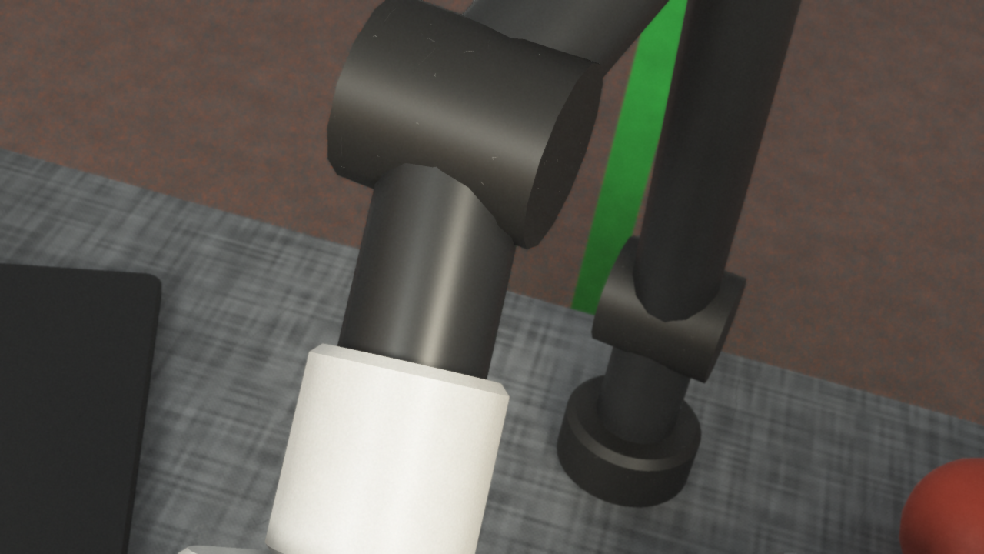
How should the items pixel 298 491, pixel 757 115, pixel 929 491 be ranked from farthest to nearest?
1. pixel 929 491
2. pixel 757 115
3. pixel 298 491

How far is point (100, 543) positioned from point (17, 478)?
0.06 m

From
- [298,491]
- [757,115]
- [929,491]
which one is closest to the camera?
[298,491]

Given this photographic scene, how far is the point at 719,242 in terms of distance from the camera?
64.6 centimetres

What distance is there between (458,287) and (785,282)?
2.21 metres

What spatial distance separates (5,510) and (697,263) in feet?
1.11

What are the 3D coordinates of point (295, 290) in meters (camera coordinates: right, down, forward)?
(-0.115, 0.008, 0.852)

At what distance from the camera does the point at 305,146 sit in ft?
8.60

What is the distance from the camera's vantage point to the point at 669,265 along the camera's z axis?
0.66m

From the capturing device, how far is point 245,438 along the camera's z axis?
75.2 cm

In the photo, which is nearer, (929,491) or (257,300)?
(929,491)

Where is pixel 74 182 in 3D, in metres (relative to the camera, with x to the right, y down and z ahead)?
(-0.257, -0.058, 0.898)

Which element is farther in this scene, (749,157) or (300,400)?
(749,157)

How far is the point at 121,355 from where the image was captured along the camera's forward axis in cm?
76.8

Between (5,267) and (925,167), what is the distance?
2.42 metres

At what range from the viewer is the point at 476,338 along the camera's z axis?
0.39 meters

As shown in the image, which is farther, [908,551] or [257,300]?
[257,300]

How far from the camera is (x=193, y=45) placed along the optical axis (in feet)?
9.29

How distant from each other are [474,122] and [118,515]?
1.241 feet

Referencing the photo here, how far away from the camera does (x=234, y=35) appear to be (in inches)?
113.59

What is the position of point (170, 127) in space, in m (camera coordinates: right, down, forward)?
(-0.573, -0.266, 2.598)

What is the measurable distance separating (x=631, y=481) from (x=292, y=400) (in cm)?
18.5

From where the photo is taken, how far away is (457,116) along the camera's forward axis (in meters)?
0.38
